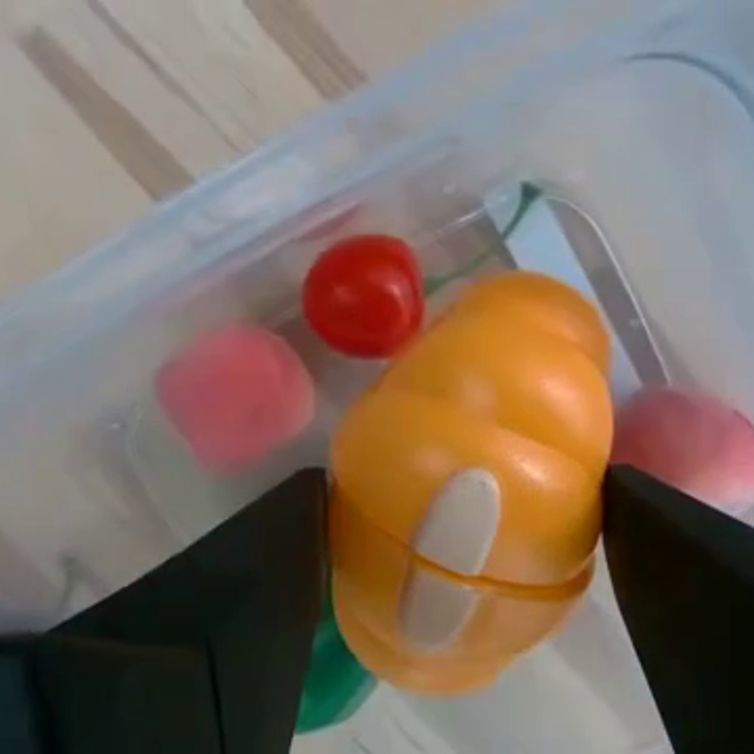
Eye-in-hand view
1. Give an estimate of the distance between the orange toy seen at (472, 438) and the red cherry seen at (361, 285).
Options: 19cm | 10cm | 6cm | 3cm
6cm
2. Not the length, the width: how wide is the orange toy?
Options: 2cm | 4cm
4cm
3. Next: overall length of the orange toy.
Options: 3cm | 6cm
6cm
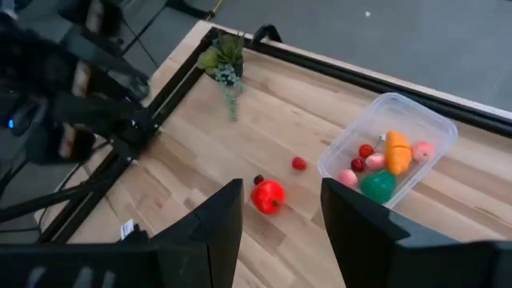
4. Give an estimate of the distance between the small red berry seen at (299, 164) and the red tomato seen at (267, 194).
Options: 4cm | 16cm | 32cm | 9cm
9cm
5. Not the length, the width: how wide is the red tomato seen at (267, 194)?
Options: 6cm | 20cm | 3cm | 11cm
6cm
